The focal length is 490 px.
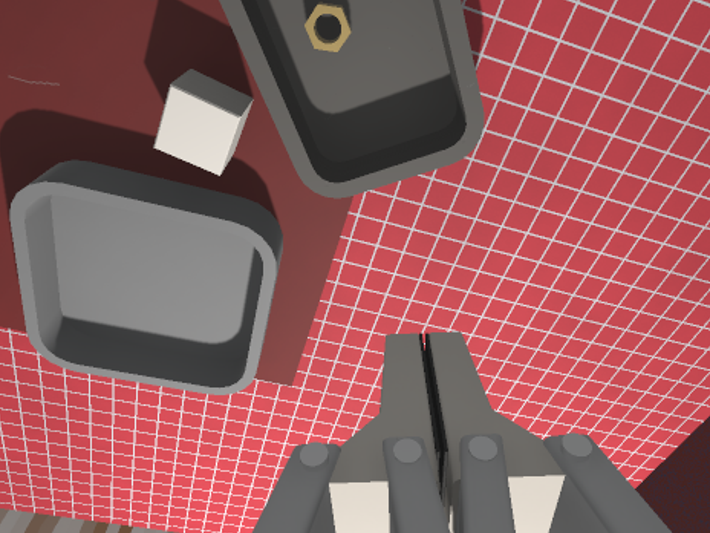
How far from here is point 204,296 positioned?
27.8 cm

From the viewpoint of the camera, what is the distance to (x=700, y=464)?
1.748m

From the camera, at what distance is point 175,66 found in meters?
0.213

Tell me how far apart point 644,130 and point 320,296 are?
7.28 inches

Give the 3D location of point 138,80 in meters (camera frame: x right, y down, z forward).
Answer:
(-0.094, -0.081, 0.217)

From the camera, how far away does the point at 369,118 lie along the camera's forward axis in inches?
8.70

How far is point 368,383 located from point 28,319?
7.71 inches

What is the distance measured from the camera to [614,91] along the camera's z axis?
0.714ft

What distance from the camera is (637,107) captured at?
0.221 meters

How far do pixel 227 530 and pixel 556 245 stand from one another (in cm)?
36.3

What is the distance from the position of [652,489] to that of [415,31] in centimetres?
219.7

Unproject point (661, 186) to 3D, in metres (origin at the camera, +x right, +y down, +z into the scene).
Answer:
(0.156, -0.041, 0.242)

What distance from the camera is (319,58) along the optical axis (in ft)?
0.681

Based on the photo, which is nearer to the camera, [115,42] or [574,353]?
[115,42]

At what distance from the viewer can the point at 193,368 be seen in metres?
0.295
